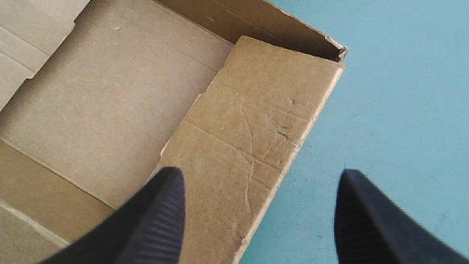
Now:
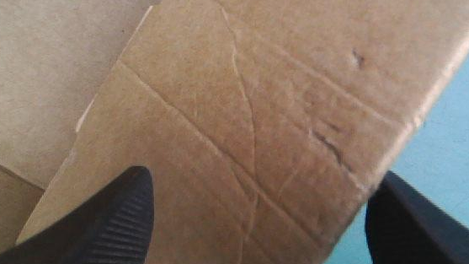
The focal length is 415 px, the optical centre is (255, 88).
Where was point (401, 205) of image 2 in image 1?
on the gripper
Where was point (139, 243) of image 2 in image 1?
on the gripper
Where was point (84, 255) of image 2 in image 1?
on the gripper
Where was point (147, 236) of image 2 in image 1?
on the gripper
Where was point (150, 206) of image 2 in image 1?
on the gripper
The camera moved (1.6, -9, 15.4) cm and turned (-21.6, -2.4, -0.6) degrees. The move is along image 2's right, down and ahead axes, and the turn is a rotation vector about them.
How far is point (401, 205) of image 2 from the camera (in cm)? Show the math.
Same point in image 1: it moves with the camera, so can't triangulate
Estimated depth ≈ 9.8 cm
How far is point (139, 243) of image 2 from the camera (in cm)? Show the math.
Same point in image 1: it moves with the camera, so can't triangulate
Estimated depth ≈ 11.0 cm
